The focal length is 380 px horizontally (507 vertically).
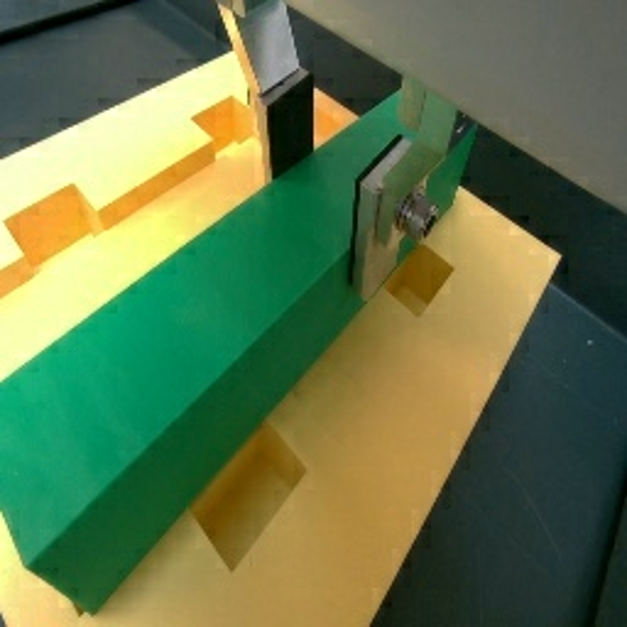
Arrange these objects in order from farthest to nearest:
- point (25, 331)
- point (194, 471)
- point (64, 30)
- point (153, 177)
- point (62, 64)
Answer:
1. point (64, 30)
2. point (62, 64)
3. point (153, 177)
4. point (25, 331)
5. point (194, 471)

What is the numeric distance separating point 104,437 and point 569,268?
0.274m

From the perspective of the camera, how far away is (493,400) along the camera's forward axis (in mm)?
208

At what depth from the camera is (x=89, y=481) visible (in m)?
0.083

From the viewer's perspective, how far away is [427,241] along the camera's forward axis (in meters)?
0.187

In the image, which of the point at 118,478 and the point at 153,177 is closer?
the point at 118,478

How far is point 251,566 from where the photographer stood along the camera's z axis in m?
0.111

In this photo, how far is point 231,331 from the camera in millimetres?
105

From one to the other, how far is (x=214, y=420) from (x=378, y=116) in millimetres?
121

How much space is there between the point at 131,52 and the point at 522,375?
0.397 metres

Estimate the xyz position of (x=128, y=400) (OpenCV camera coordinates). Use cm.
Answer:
(-4.4, 1.6, 9.3)

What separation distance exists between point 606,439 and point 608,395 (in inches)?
0.96

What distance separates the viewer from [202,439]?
0.104m

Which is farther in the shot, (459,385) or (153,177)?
(153,177)

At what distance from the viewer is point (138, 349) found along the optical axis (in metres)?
0.101

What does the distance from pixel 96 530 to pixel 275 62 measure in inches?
4.51

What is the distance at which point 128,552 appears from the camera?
101 mm

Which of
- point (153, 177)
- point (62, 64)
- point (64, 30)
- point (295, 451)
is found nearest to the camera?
point (295, 451)

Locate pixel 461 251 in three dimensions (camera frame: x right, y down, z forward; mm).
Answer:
(75, -23, 185)

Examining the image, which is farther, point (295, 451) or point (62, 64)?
point (62, 64)

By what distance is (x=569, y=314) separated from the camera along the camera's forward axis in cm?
24.4

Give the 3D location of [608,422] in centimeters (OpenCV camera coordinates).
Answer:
(16.6, 4.5, 20.7)

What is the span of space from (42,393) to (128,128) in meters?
0.157
